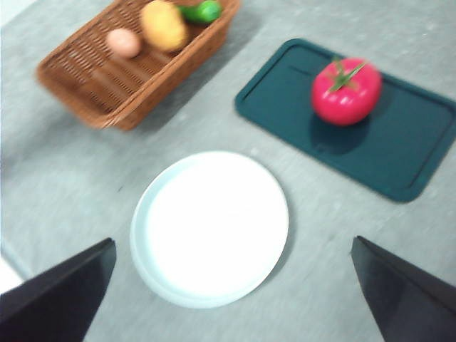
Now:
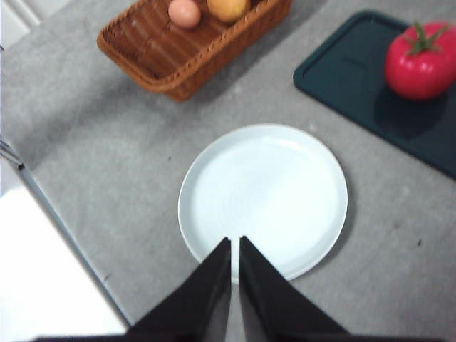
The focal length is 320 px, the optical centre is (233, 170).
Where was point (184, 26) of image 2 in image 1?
[125, 56]
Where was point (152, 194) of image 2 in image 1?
[105, 226]
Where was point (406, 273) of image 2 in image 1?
[340, 279]
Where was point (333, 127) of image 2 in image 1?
[272, 150]
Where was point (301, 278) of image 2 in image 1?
[252, 294]
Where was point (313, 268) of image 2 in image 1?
[261, 283]
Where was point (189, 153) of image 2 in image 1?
[140, 182]
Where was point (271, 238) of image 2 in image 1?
[223, 259]
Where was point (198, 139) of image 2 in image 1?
[148, 167]
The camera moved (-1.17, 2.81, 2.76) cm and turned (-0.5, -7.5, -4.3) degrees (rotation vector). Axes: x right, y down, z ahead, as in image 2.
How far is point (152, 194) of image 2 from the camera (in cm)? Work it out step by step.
In image 1: (105, 226)
Lens distortion: small
With the camera's turn undone = (105, 226) rotated by (0.5, 7.5, 4.3) degrees = (148, 213)
Disparity in y = 213 - 194 = 19 px
Pixels from centre = 213 - 170 = 43 px
Depth = (focal length * move down - pixels from centre * move ahead) / disparity = (320 * 2.81 - 43 * 2.76) / 19 = (899.2 - 118.68) / 19 = 780.52 / 19 = 41.1 cm
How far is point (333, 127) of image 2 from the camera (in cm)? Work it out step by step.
In image 1: (272, 150)
Lens distortion: small
With the camera's turn undone = (272, 150) rotated by (0.5, 7.5, 4.3) degrees = (317, 151)
Disparity in y = 151 - 127 = 24 px
Pixels from centre = 151 - 170 = -19 px
Depth = (focal length * move down - pixels from centre * move ahead) / disparity = (320 * 2.81 - (-19) * 2.76) / 24 = (899.2 - (-52.44)) / 24 = 951.64 / 24 = 39.7 cm
